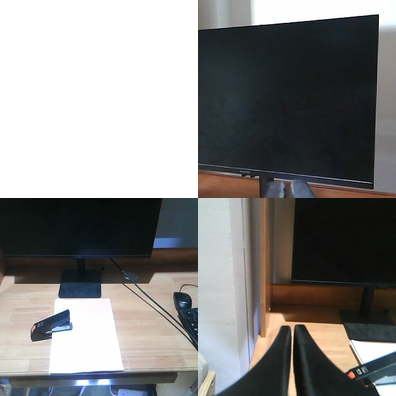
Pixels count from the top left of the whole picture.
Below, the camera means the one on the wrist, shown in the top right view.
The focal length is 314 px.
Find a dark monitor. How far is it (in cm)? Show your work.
Location: (264, 97)
Opposite edges: (262, 25), (262, 179)
Span in the image = 179 − 25 = 154 px
Actual span ≈ 32.6 cm
Distance = focal length × actual span ÷ span in the image = 314 × 32.6 ÷ 154 = 66.5 cm
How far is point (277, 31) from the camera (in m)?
0.64
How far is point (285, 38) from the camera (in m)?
0.63
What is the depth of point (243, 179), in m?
0.88
